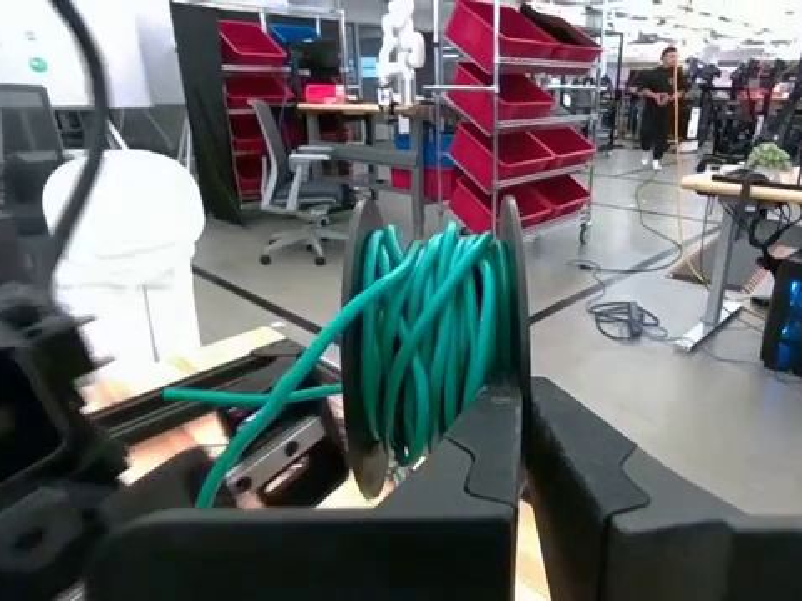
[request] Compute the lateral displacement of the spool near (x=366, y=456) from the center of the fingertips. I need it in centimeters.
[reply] 3.2 cm left
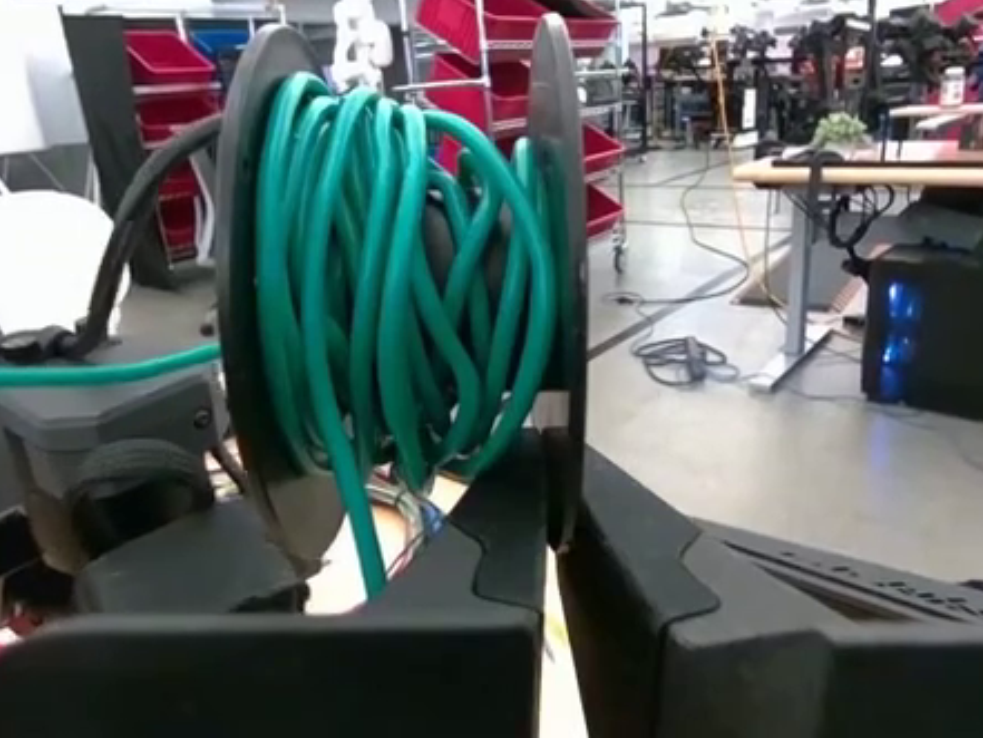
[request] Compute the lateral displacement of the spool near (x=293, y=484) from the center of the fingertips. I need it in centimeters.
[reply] 3.8 cm left
